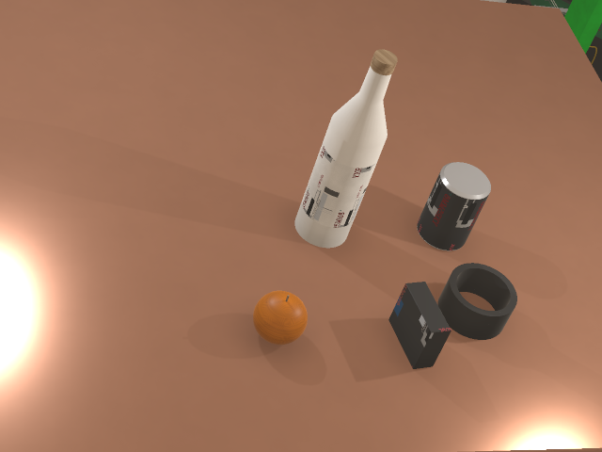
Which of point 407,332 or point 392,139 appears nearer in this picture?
point 407,332

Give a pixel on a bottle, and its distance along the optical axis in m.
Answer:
[346,159], 1.585 m

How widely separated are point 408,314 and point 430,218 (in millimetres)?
201

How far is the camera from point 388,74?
152.2 centimetres

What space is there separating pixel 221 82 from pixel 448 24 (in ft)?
1.625

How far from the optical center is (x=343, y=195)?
5.333 feet

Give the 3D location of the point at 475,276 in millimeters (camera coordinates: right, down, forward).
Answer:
(238, 69, 1682)

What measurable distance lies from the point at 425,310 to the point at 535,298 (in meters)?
0.250

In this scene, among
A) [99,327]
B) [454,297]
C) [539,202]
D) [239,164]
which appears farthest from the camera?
[539,202]

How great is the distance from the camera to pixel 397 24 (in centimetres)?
214.1

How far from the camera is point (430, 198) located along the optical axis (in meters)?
1.727

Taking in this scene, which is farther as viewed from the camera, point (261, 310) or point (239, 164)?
point (239, 164)

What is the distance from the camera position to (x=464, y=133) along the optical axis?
1.964 metres

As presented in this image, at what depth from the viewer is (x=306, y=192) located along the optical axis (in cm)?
166.9

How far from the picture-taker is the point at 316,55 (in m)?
2.012

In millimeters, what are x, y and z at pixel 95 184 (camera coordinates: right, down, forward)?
(-277, -56, 1666)

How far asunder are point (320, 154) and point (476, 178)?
23.6 cm

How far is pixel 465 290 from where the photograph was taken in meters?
1.701
